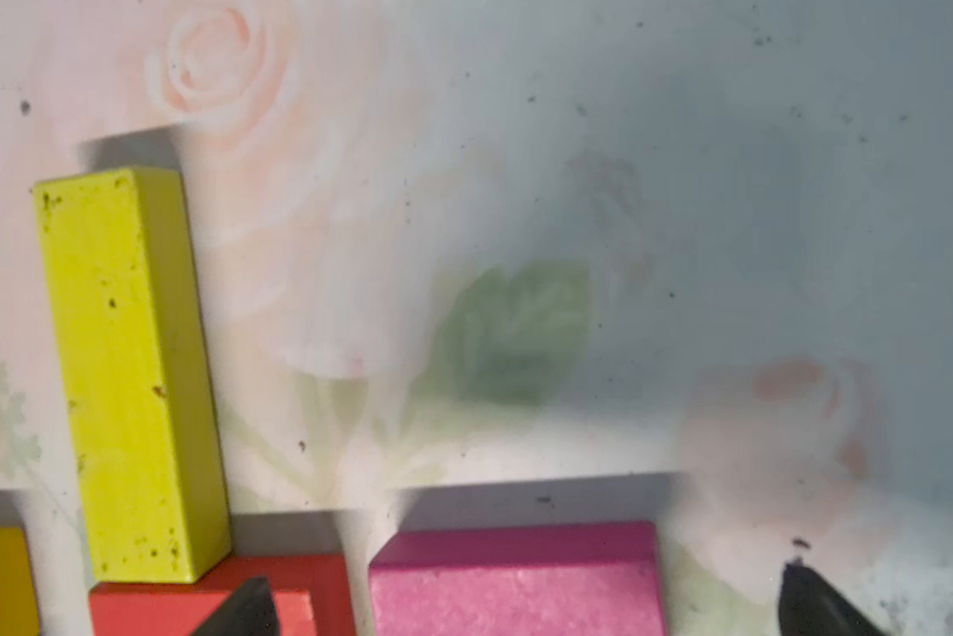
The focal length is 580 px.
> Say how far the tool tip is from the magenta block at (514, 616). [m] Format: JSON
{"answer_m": 0.026}
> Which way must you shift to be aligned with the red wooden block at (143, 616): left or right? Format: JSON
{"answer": "left"}
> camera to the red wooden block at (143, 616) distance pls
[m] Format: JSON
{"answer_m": 0.136}
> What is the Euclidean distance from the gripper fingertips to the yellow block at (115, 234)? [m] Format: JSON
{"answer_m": 0.110}
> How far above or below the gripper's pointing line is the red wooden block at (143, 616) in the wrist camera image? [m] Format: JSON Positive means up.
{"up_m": -0.043}
